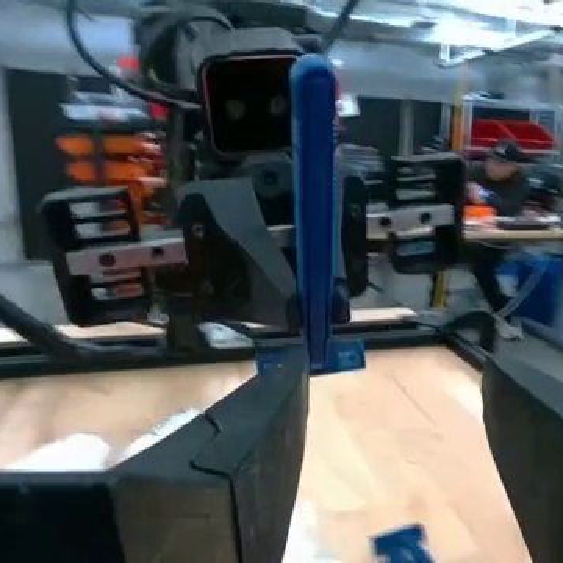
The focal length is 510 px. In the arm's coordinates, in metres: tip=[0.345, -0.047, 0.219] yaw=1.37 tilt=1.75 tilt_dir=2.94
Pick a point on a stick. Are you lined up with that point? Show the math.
Stick: at (313, 202)
Going straight down, the gripper lands: below the picture
Offset right in the picture ≈ -0.018 m
Offset up in the picture ≈ 0.019 m
Picture right, in the arm's axes = (cos(yaw), sin(yaw)) = (cos(1.37), sin(1.37)) = (0.199, 0.980)
Picture up, in the arm's axes = (-sin(yaw), cos(yaw)) = (-0.980, 0.199)
Move = offset right * picture right + offset up * picture up = -0.018 * (0.199, 0.980) + 0.019 * (-0.980, 0.199) = (-0.022, -0.014) m
New position = tip + move = (0.345, -0.047) + (-0.022, -0.014) = (0.323, -0.061) m
Distance to move = sqrt((-0.022)^2 + (-0.014)^2) = 0.026 m
Lined up (within 0.02 m)? 0.026 >= 0.02, so no
